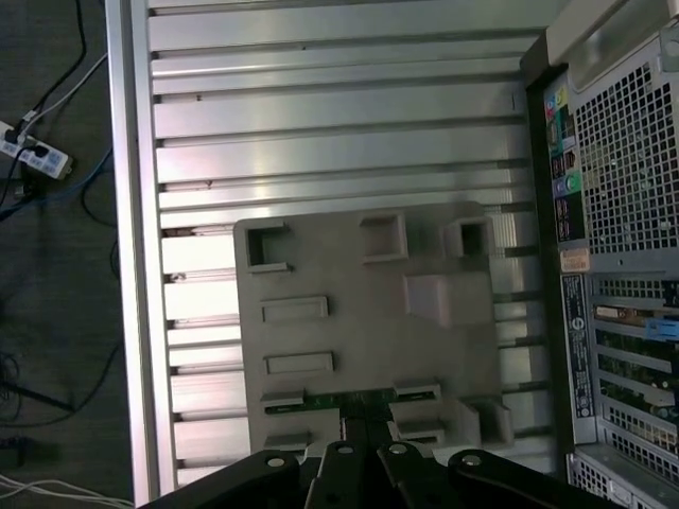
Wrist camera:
Q1. Camera distance of the ribbed aluminium table at (318, 105)? No need to be exact.
A1. Approximately 15 inches

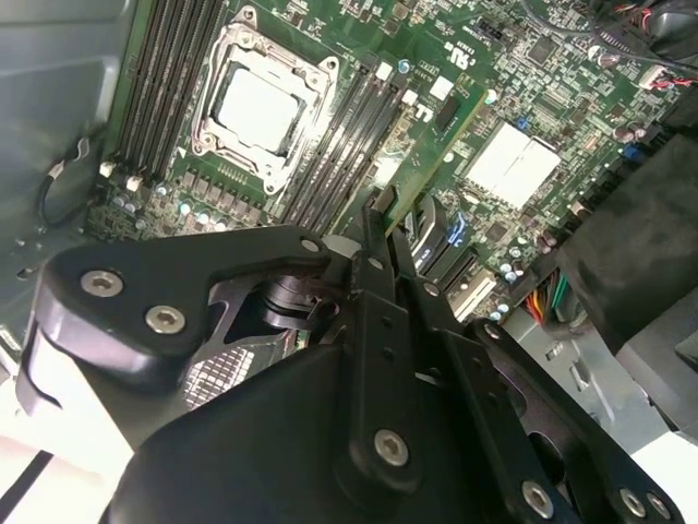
Q2. Camera distance of the spot at (128, 271)? No need to be exact.
A2. Approximately 3 inches

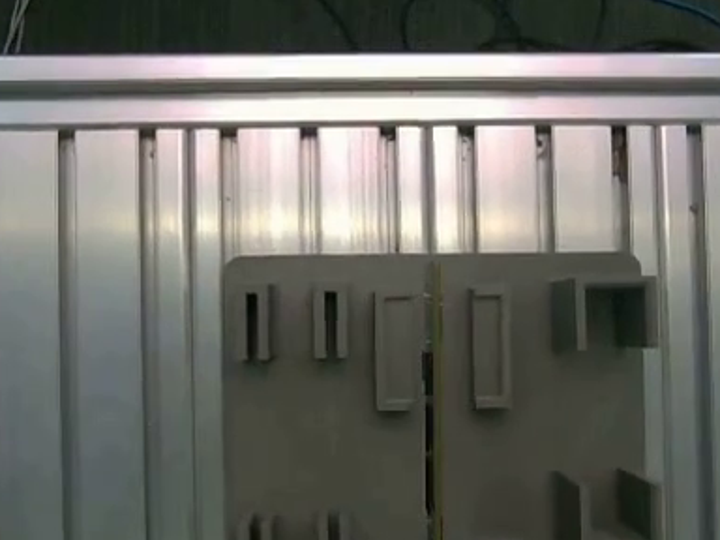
Q3. Camera distance of the slatted desk at (70, 402)? No need to be exact.
A3. Approximately 15 inches

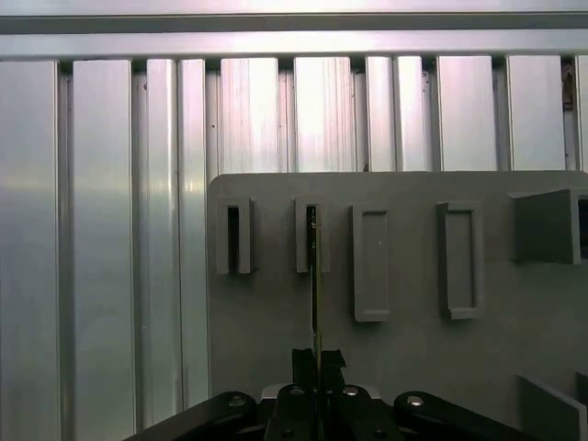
Q4. Camera distance of the spot at (323, 398)? No need to be exact.
A4. Approximately 5 inches

